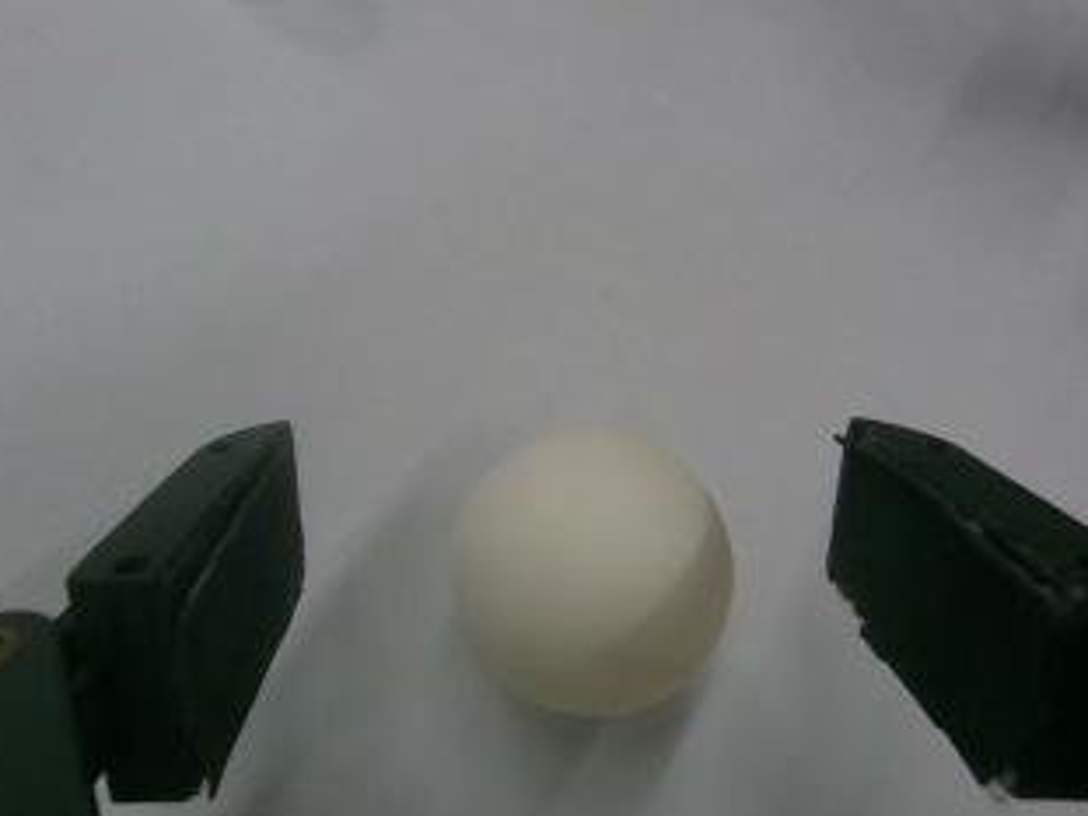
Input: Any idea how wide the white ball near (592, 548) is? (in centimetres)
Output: ~3.6 cm.
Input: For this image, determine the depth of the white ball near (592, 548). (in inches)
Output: ~3.7 in.
